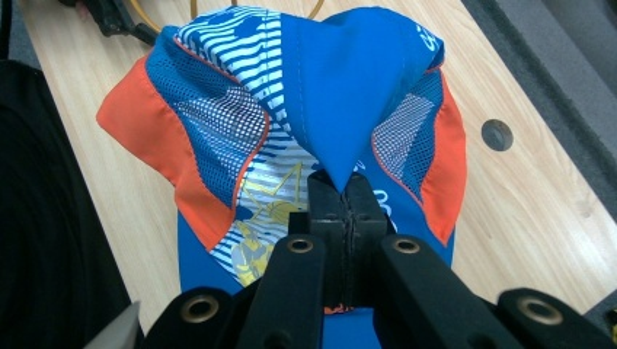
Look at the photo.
Based on this photo, what's the distance between the point at (223, 134) and the point at (239, 258)?
A. 9.6 centimetres
B. 5.7 centimetres

B

Camera-to-point at (339, 57) range?
A. 19.3 centimetres
B. 12.4 centimetres
C. 7.9 centimetres

B

If I'm looking through this camera, how far away is the point at (223, 134)?
A. 8.0 centimetres
B. 13.2 centimetres
C. 21.8 centimetres
D. 4.8 centimetres

B

